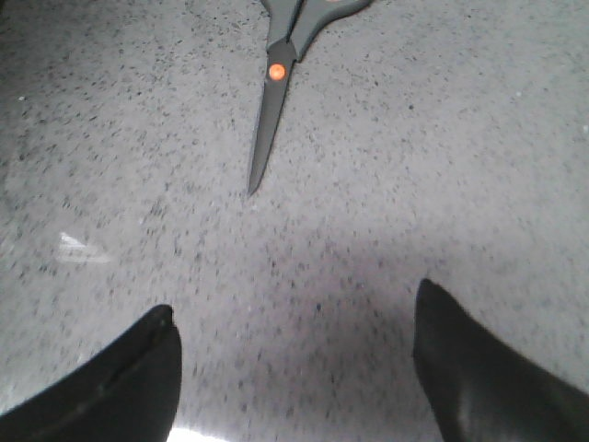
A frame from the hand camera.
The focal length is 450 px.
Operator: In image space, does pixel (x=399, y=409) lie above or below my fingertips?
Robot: Below.
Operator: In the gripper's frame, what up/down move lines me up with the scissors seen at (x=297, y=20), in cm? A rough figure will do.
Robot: Up by 8 centimeters.
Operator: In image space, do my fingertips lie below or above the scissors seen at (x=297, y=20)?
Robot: Below.
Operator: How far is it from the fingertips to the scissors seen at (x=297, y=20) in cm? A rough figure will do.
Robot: Roughly 24 centimeters.
